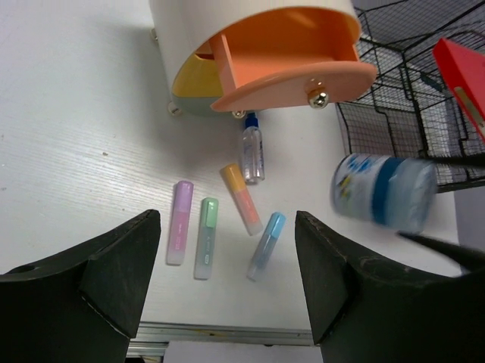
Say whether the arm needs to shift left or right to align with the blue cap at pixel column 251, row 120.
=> Right
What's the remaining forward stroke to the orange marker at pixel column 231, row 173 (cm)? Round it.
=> Approximately 23 centimetres
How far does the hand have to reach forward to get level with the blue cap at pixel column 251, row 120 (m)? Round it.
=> Approximately 0.32 metres
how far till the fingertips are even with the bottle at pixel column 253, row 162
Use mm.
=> Approximately 254 millimetres
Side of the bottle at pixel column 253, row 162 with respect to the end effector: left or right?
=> Right
